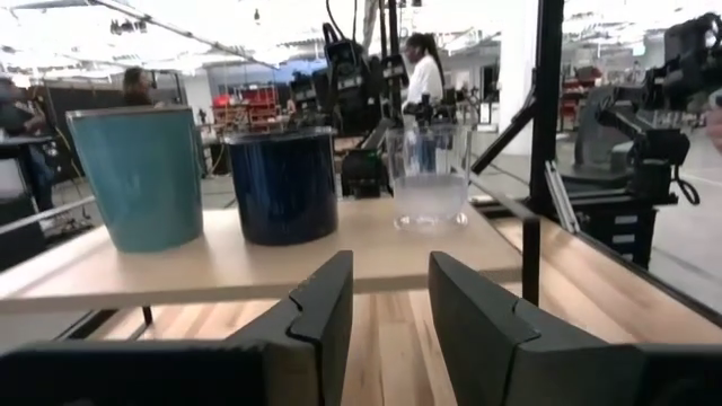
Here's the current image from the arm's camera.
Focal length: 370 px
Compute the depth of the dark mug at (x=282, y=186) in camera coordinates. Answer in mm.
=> 282 millimeters
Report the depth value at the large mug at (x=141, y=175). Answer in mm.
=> 282 millimeters
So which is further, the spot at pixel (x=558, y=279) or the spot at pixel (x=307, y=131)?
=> the spot at pixel (x=558, y=279)
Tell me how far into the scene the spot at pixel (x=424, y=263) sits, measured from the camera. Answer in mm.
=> 251 millimeters
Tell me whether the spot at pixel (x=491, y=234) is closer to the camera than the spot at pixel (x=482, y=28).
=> yes
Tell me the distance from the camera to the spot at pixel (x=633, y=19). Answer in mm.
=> 4002 millimeters
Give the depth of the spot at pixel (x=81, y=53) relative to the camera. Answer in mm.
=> 4415 millimeters
